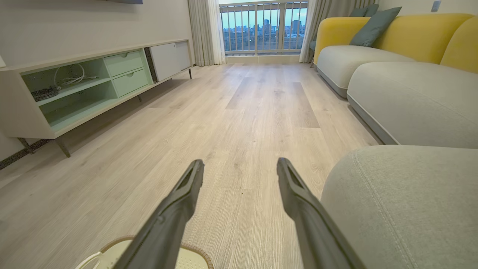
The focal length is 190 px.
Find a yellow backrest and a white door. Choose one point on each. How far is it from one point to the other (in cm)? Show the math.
Yellow backrest: at (418, 34), depth ≈ 151.0 cm
White door: at (170, 60), depth ≈ 209.5 cm
Gap across the image ≈ 230.1 cm
Depth gap = 209.5 - 151.0 = 58.5 cm
Straight-line distance = √(gap across the image² + depth gap²) = √(230.1² + 58.5²) = 237.4 cm
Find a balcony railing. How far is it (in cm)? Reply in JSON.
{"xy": [261, 34], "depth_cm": 363.6}
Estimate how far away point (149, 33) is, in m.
2.257
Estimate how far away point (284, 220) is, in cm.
68.1
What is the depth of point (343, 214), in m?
0.382
